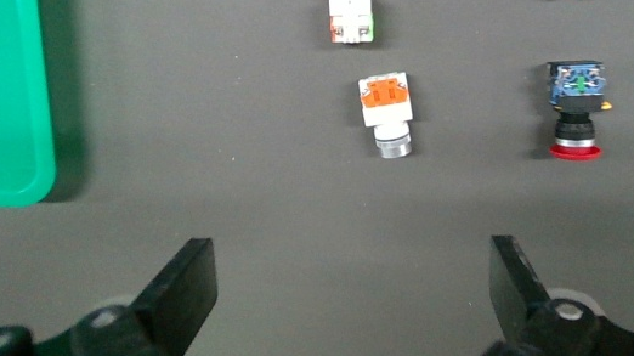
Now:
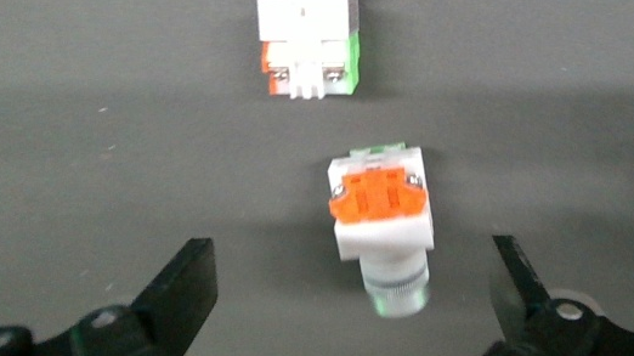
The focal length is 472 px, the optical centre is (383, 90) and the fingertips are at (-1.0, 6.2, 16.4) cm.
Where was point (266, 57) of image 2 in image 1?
[332, 23]
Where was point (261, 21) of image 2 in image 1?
[330, 6]
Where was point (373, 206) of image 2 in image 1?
[382, 98]
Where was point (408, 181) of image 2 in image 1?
[399, 85]
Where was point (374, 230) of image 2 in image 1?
[382, 109]
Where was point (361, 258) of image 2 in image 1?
[375, 126]
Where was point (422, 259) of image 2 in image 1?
[406, 129]
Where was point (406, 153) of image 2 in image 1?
[397, 74]
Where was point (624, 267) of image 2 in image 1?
[514, 140]
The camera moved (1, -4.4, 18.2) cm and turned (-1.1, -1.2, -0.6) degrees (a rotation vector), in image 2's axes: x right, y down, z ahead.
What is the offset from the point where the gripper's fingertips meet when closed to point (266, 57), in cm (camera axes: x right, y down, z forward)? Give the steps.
Same point in image 1: (332, 23)
Lens distortion: small
Corrected for the turn = (332, 23) rotated by (1.1, 1.2, 0.6) degrees = (343, 13)
Parallax in x = 343 - 266 = 77 px
Pixels from centre = 343 - 383 = -40 px
Depth = (focal length · move right - pixels from centre · move ahead) / parallax = (472 · 1 - (-40) · 18.2) / 77 = (472 - (-728)) / 77 = 1200 / 77 = 15.6 cm
Right of the camera = (x - centre x) · depth / focal length = (266 - 383) · 15.6 / 472 = -3.9 cm
Down from the camera = (y - centre y) · depth / focal length = (57 - 90) · 15.6 / 472 = -1.1 cm
Offset = (right, down, depth) - fingertips = (-3.9, -1.1, 15.6) - (-1.0, 6.2, 16.4) = (-2.9, -7.3, -0.8) cm
Between the fingers? no
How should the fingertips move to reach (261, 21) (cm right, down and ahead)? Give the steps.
Same point in image 1: (330, 6)
Lens distortion: small
Corrected for the turn = (330, 6) rotated by (1.1, 1.2, 0.6) degrees = (341, -4)
Parallax in x = 341 - 261 = 80 px
Pixels from centre = 341 - 383 = -42 px
Depth = (focal length · move right - pixels from centre · move ahead) / parallax = (472 · 1 - (-42) · 18.2) / 80 = (472 - (-764.4)) / 80 = 1236.4 / 80 = 15.5 cm
Right of the camera = (x - centre x) · depth / focal length = (261 - 383) · 15.5 / 472 = -4.0 cm
Down from the camera = (y - centre y) · depth / focal length = (21 - 90) · 15.5 / 472 = -2.3 cm
Offset = (right, down, depth) - fingertips = (-4.0, -2.3, 15.5) - (-1.0, 6.2, 16.4) = (-3.0, -8.5, -0.9) cm
Between the fingers? no
